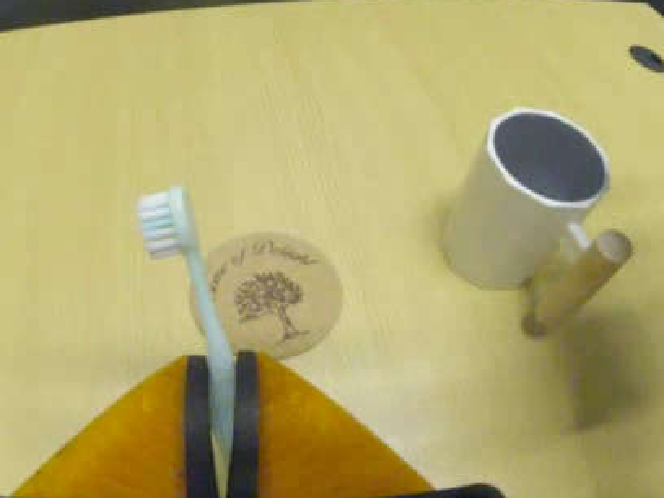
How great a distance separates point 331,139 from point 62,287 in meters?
0.27

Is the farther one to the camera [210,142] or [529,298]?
[210,142]

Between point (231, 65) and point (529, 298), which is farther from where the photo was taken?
point (231, 65)

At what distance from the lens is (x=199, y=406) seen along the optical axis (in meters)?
0.12

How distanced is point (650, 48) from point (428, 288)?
573 mm

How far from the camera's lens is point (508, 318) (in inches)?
14.37

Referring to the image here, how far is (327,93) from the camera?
486mm

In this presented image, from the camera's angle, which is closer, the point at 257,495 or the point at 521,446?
the point at 257,495

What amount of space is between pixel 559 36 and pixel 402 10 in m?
0.22

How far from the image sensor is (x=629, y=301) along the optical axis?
1.247ft

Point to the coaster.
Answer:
(274, 297)

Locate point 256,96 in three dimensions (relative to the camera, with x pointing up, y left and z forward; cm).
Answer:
(16.4, 7.0, 47.3)

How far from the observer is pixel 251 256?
369mm

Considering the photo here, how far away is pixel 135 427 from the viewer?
109 mm

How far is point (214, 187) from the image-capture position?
40.8 centimetres

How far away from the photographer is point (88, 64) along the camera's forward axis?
1.583 ft

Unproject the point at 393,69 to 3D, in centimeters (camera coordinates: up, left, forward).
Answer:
(21.0, -7.0, 51.7)

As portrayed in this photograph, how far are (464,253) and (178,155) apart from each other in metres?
0.25

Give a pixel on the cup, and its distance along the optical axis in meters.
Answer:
[523, 199], 0.287 meters
